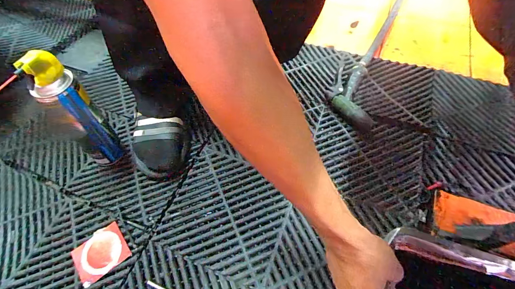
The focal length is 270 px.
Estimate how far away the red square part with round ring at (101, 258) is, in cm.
46.3
